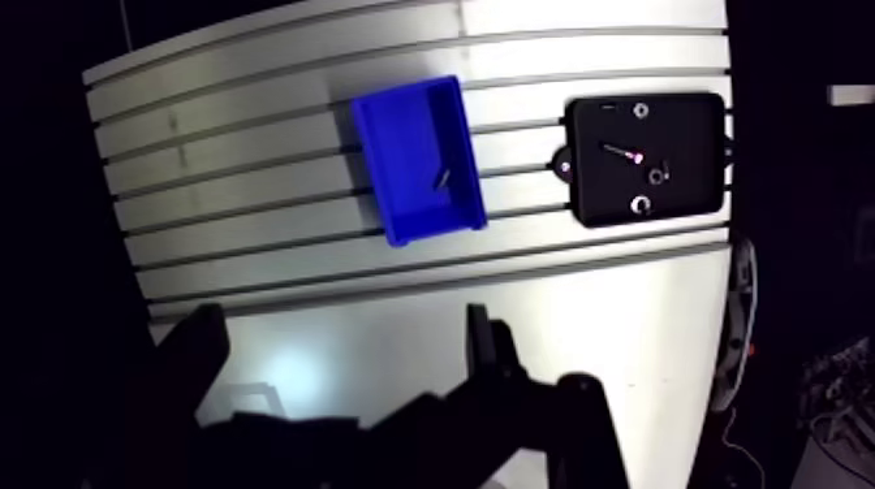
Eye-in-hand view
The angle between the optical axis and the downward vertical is 19°.
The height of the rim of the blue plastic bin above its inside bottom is 7 centimeters.
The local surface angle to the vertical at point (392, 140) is 87°.
